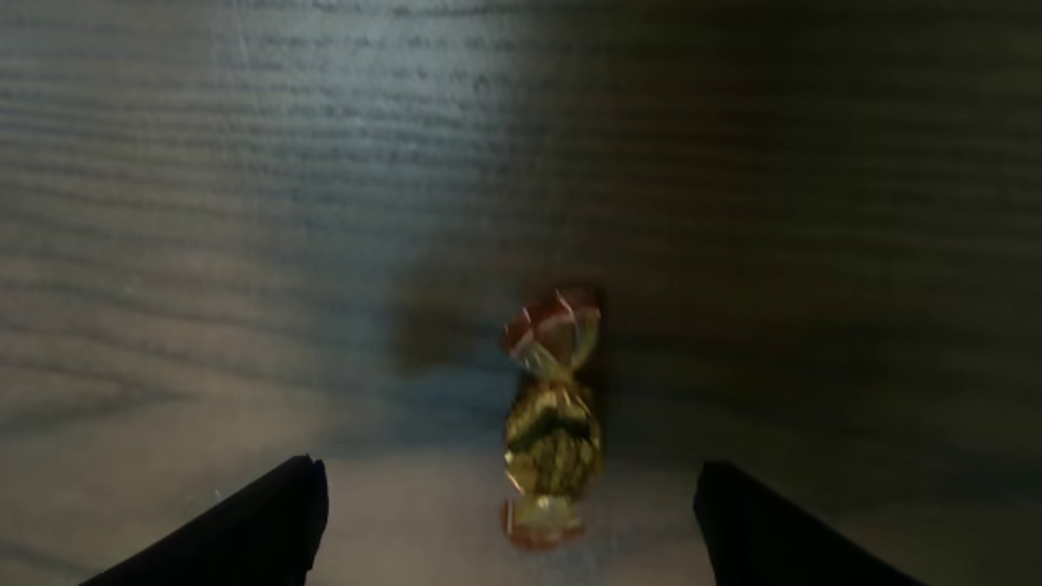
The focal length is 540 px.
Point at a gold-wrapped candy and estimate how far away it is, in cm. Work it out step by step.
Position in the image: (551, 334)
Opposite edges: (506, 417), (595, 417)
Size in the image = 595 - 506 = 89 px
Real size: about 1.8 cm
Depth = focal length * real size / size in the image = 540 * 1.8 / 89 = 10.9 cm
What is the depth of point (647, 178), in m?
0.10
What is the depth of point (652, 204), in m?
0.10
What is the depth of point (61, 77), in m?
0.10
